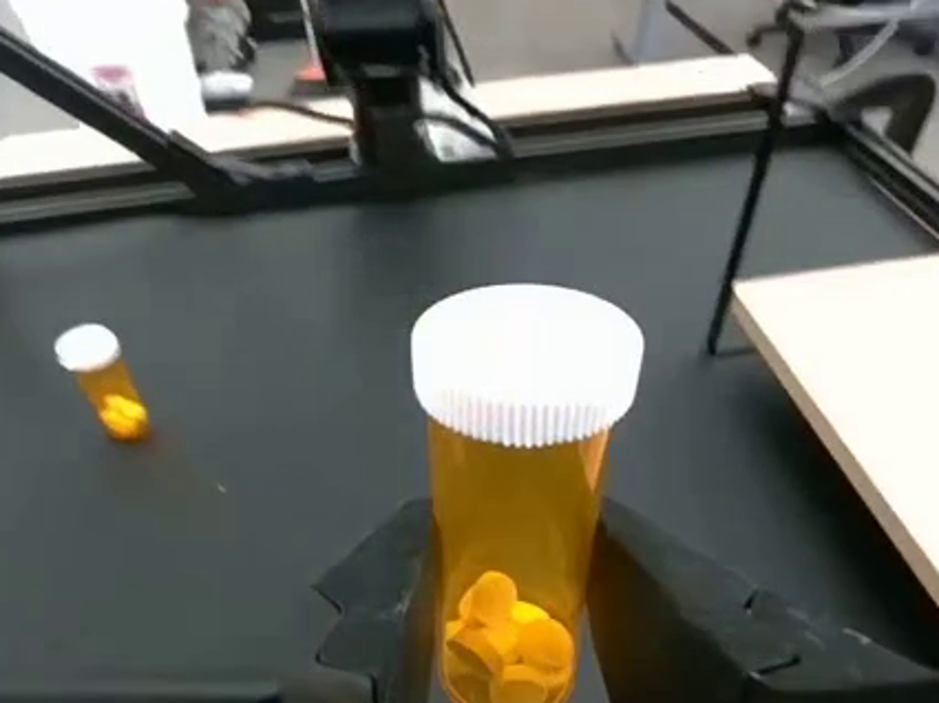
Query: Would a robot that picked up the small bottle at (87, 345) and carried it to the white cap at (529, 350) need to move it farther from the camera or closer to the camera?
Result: Closer
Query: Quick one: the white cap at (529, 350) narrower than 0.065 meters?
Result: Yes
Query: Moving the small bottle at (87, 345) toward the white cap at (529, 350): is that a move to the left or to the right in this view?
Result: Right
